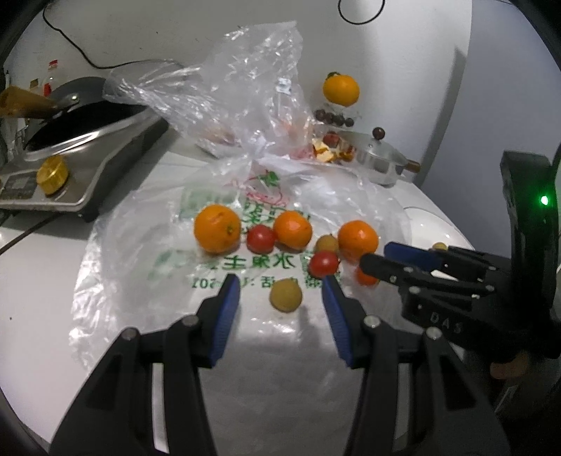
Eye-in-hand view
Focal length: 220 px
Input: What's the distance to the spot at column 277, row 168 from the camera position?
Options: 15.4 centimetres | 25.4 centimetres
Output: 25.4 centimetres
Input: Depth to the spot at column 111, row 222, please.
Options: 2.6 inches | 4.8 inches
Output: 4.8 inches
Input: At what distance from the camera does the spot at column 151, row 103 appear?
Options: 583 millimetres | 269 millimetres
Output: 269 millimetres
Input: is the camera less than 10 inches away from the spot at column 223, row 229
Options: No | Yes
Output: Yes
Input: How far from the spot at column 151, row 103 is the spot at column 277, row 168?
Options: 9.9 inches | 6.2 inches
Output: 9.9 inches
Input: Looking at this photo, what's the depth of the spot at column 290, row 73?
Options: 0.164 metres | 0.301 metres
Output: 0.301 metres
